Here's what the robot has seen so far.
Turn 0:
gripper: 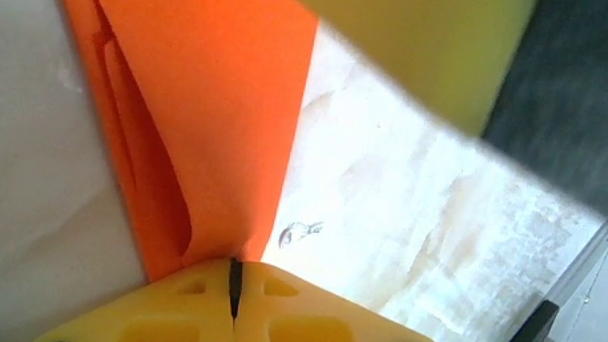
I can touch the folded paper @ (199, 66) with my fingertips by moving 0.005 m left, 0.045 m up and 0.004 m back.
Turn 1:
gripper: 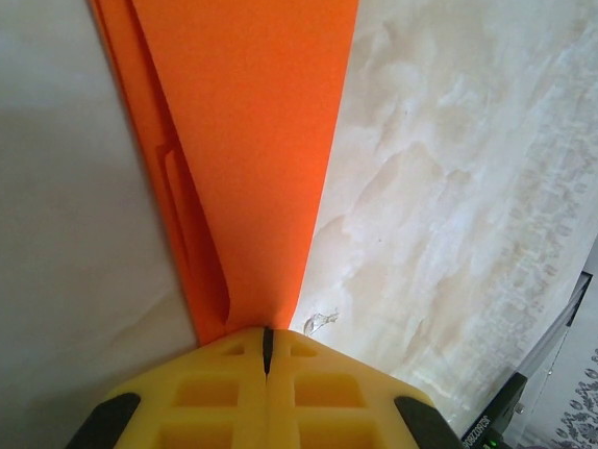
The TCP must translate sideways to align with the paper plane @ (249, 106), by 0.003 m left.
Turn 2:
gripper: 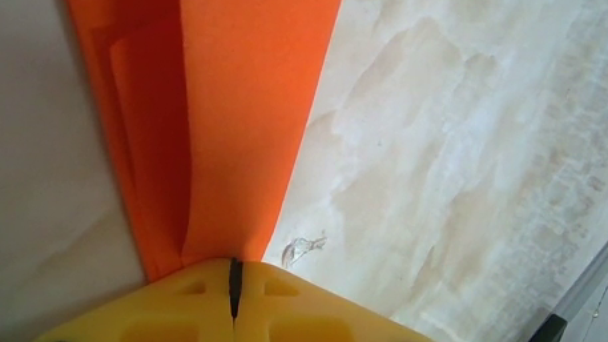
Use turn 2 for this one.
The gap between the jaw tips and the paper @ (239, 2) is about 0.053 m.
